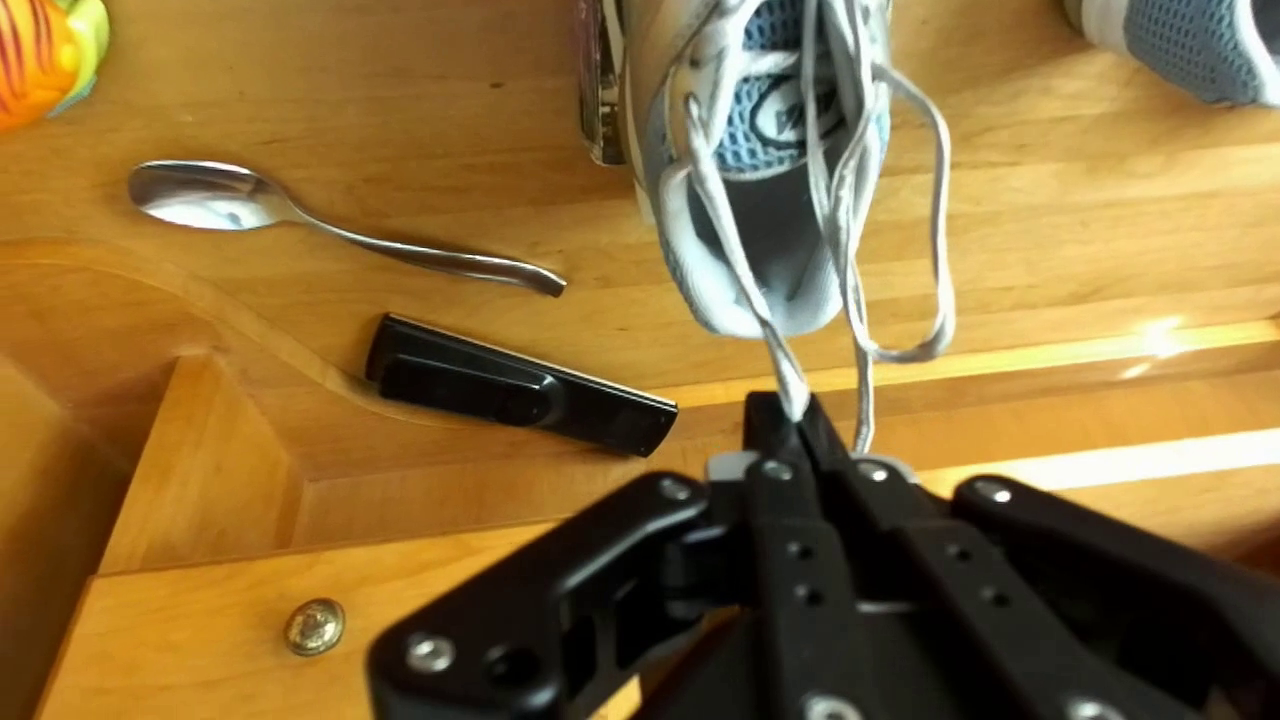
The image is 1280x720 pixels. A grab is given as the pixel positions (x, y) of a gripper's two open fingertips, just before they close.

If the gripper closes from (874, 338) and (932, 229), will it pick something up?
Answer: Yes

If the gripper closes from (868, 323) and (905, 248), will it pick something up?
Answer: Yes

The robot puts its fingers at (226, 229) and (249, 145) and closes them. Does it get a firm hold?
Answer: Yes

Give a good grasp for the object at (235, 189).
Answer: [[233, 235], [254, 141]]

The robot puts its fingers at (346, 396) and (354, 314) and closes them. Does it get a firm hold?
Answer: No

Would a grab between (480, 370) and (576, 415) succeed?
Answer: No

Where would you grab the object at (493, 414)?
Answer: [[518, 429], [544, 353]]

